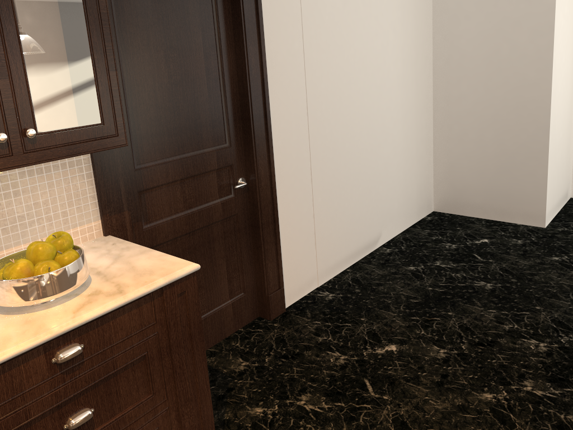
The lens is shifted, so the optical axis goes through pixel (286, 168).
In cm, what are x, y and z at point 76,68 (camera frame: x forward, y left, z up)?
(176, 75, 36)

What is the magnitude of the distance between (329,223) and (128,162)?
1.69 m

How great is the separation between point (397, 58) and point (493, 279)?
1.91 metres

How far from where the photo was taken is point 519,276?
11.5ft

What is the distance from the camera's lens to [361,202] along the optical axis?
3921 mm

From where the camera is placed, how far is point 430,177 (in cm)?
489

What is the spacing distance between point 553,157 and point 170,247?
3.49 meters

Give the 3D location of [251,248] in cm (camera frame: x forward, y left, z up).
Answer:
(310, 22, -51)

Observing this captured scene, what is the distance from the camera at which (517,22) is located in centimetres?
416

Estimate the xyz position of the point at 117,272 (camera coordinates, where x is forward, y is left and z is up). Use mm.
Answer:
(1813, 619, -382)

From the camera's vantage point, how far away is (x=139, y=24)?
2.38 meters

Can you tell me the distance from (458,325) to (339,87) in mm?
1755

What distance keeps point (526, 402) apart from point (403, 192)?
2347 millimetres

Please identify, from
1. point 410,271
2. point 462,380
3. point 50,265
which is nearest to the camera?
point 50,265

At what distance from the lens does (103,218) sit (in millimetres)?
2194

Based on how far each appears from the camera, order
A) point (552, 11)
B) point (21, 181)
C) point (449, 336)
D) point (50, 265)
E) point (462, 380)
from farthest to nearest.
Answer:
1. point (552, 11)
2. point (449, 336)
3. point (462, 380)
4. point (21, 181)
5. point (50, 265)

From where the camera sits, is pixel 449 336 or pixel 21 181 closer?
pixel 21 181

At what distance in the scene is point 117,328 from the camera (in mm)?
1629

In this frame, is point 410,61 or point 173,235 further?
point 410,61

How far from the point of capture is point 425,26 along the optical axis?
4.51 metres

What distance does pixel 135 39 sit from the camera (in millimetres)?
2369

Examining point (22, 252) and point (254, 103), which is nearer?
point (22, 252)

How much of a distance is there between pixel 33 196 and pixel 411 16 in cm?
343
